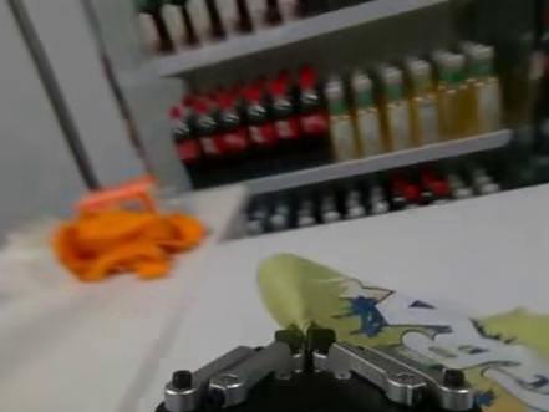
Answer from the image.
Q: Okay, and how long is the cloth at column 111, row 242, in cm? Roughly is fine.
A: 24 centimetres
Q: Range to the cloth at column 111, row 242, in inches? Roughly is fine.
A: 27 inches
